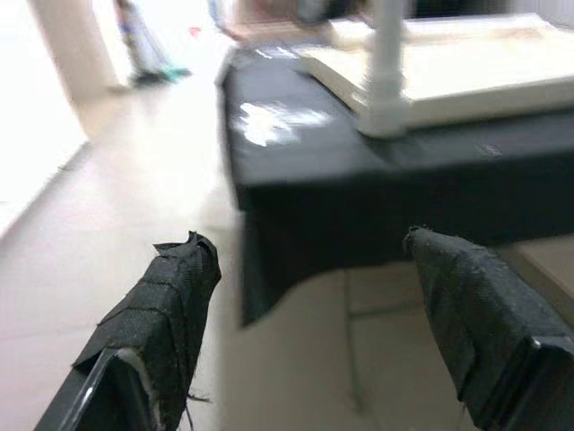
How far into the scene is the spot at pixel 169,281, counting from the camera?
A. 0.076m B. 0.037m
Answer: A
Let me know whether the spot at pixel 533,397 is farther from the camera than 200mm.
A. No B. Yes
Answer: A
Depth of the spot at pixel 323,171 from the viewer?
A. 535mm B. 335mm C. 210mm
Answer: B
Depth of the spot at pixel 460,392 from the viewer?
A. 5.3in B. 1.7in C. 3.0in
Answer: C
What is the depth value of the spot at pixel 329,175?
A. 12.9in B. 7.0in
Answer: A
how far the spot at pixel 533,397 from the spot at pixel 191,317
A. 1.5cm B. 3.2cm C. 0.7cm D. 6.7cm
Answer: D
